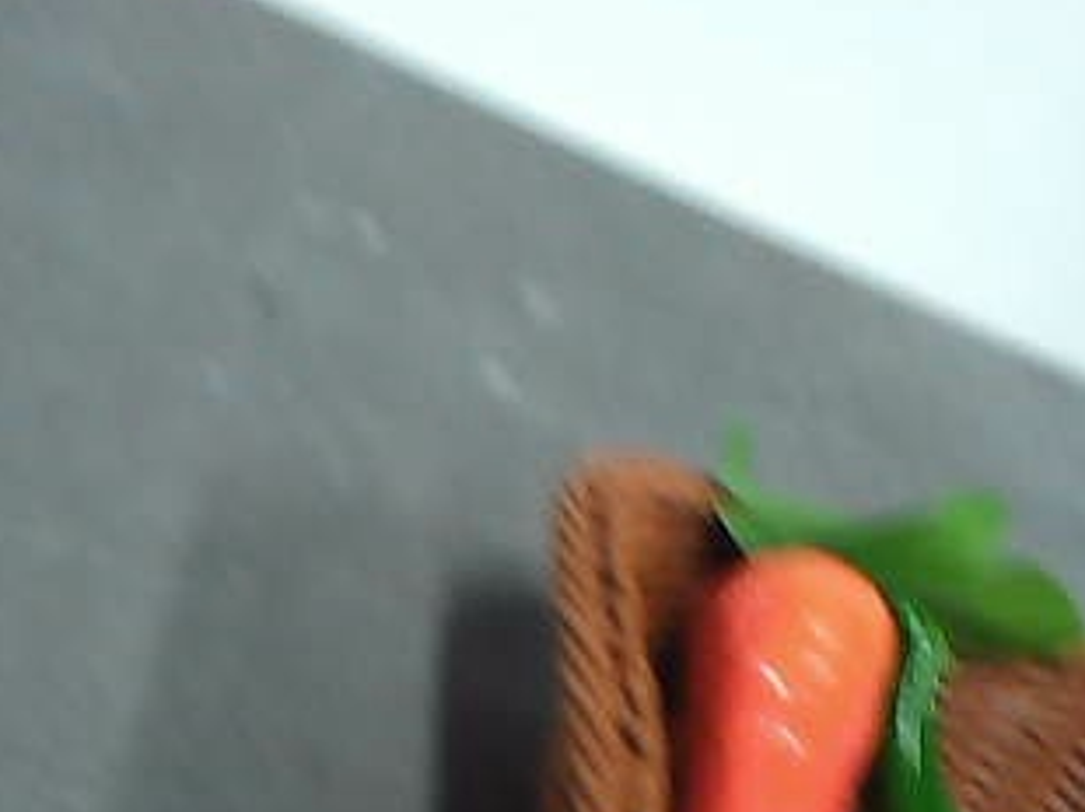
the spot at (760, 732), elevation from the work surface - 5.7 cm.
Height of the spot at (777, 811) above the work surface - 5.2 cm.
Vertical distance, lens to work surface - 20.8 cm.
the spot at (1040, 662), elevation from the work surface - 6.3 cm.
